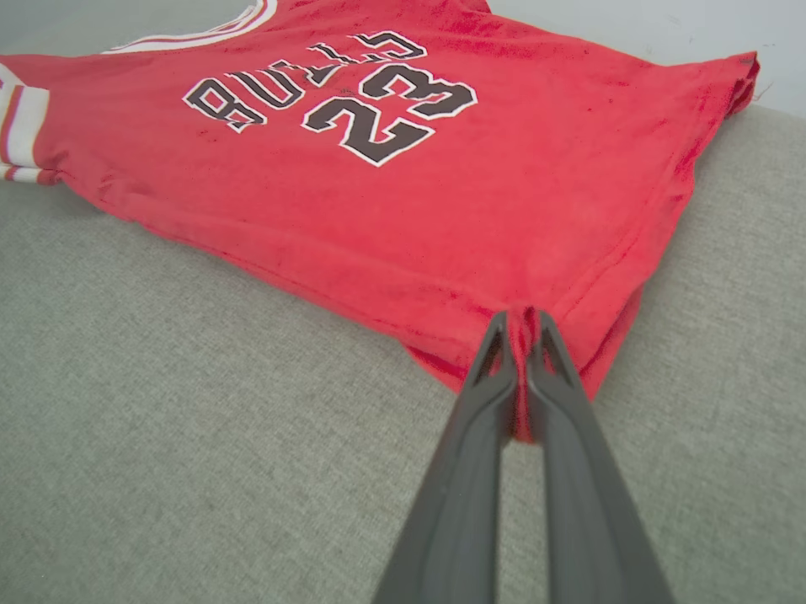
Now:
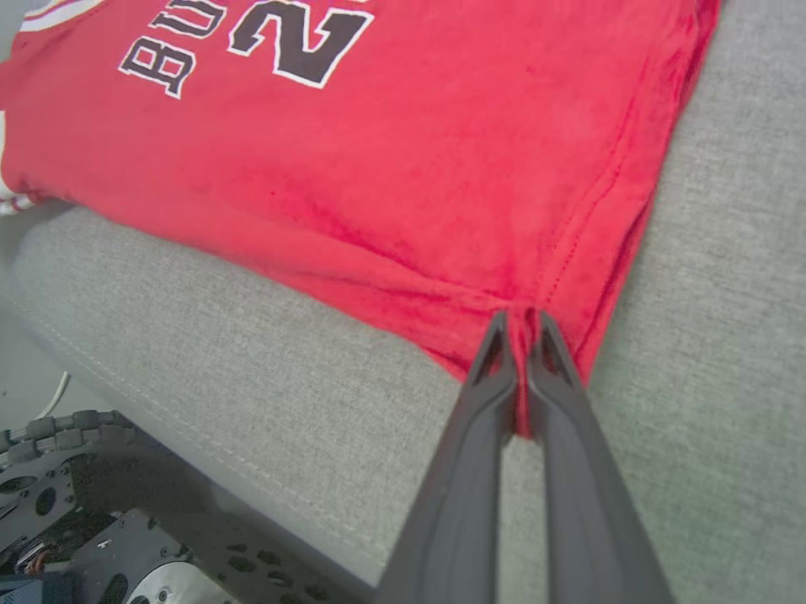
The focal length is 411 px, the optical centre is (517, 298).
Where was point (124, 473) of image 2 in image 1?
out of view
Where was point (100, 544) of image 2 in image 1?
out of view
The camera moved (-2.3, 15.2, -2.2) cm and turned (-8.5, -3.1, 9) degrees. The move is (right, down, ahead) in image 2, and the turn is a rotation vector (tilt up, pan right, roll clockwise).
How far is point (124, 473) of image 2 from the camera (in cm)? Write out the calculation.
In image 1: out of view, so can't triangulate
Depth by eye ≈ 39.7 cm
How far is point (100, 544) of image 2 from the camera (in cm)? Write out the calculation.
In image 1: out of view, so can't triangulate
Depth by eye ≈ 36.4 cm
